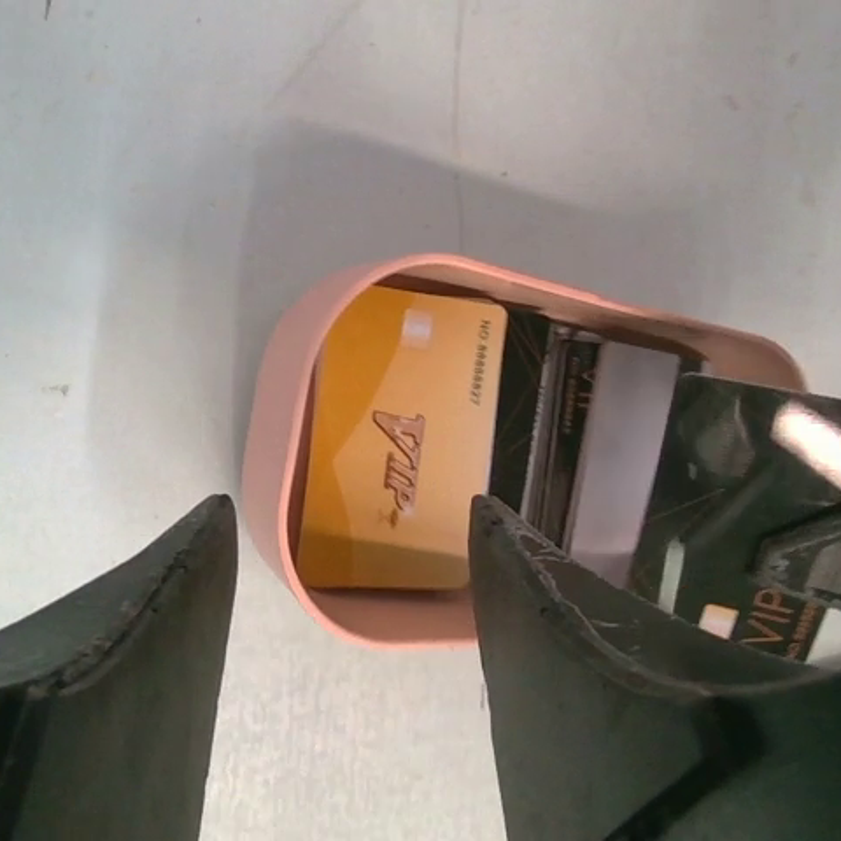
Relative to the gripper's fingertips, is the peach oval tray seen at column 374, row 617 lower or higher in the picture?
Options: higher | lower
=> lower
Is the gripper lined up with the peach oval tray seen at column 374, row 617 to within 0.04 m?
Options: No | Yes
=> No
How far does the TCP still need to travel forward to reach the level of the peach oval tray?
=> 0.007 m
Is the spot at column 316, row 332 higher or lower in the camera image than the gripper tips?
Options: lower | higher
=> higher
